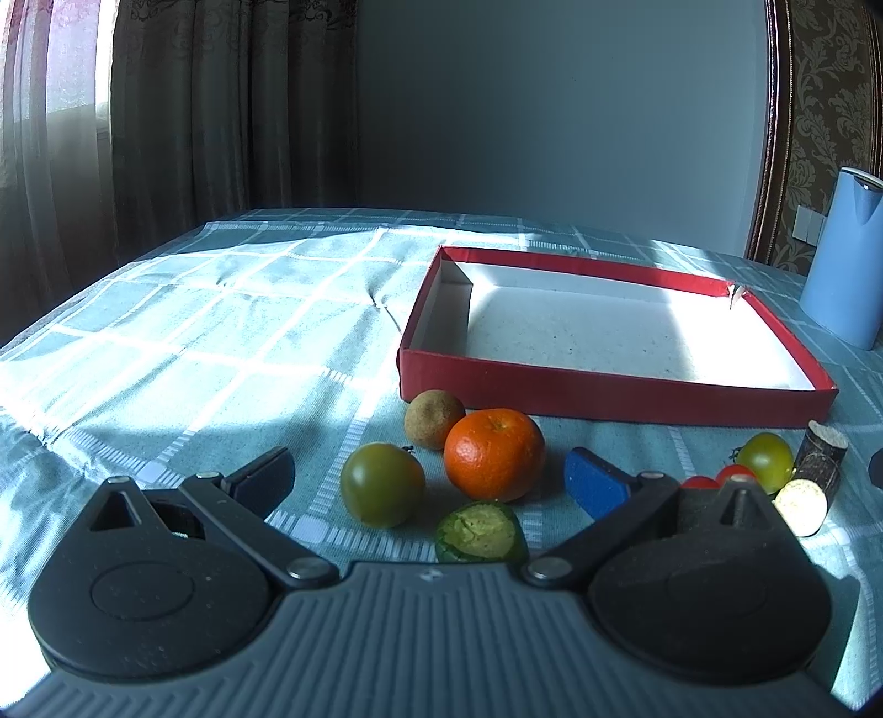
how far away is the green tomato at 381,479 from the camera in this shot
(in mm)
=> About 147 millimetres.
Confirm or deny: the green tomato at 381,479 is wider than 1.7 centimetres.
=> Yes.
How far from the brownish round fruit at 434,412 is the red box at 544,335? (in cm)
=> About 14.1 centimetres, straight-line.
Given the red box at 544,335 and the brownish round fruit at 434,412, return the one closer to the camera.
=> It looks like the brownish round fruit is nearer.
